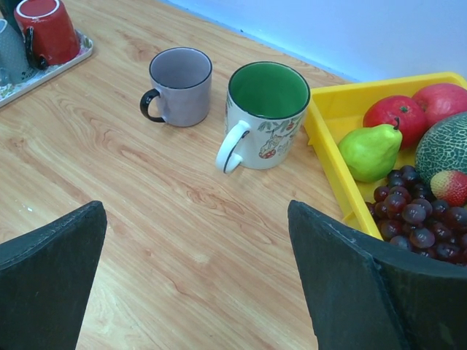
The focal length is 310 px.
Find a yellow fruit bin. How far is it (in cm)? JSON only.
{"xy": [330, 109], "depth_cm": 47.9}
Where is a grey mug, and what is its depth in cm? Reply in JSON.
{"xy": [2, 50], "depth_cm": 49.6}
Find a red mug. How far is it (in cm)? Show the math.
Location: (47, 30)
Opposite edges: (33, 37), (70, 19)
Size in the image = √((70 − 33)² + (37 − 19)²) = 41 px
Real size ≈ 7.0 cm
Depth = focal length × real size ÷ size in the image = 310 × 7.0 ÷ 41 = 52.9 cm
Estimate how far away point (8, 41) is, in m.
0.495
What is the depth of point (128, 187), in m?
0.440
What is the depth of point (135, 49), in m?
0.601
